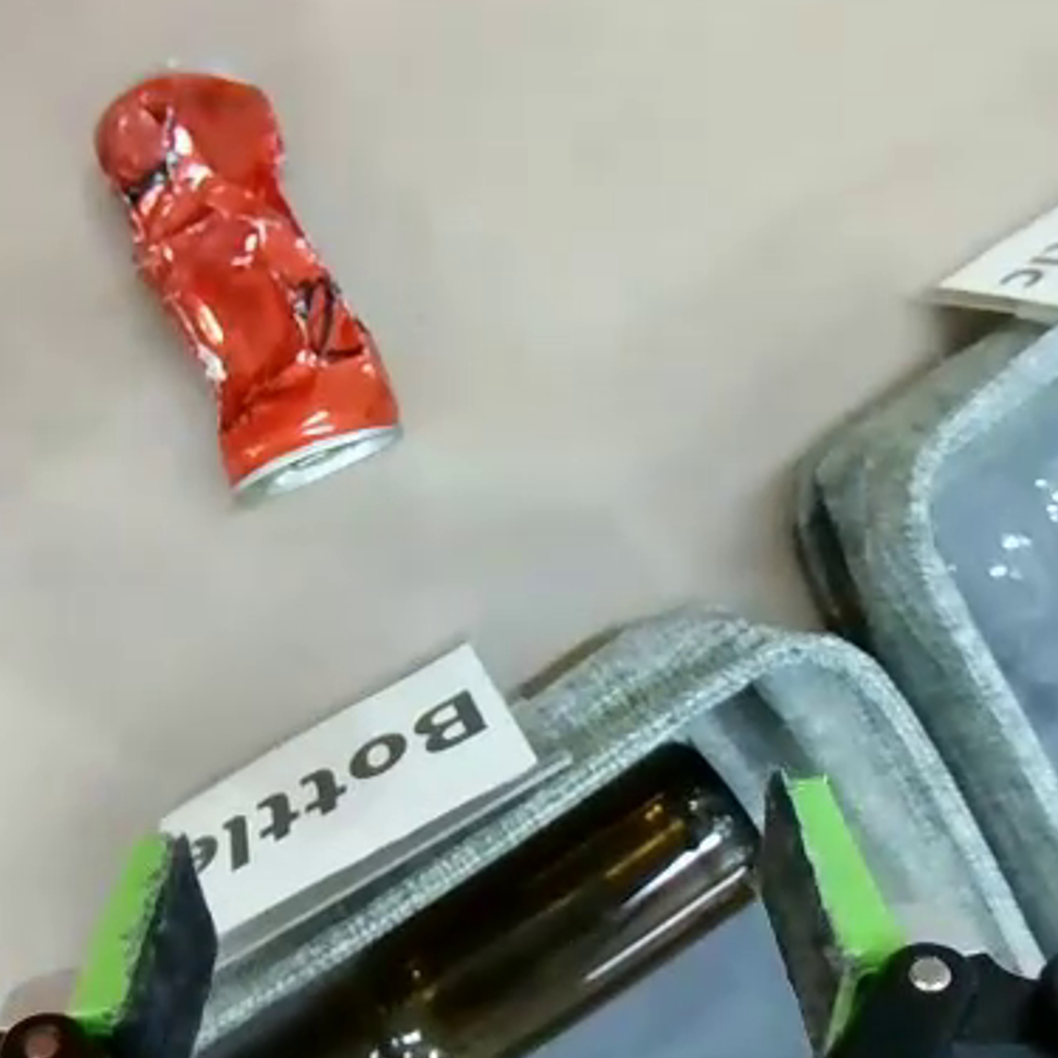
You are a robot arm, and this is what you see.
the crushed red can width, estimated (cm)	4
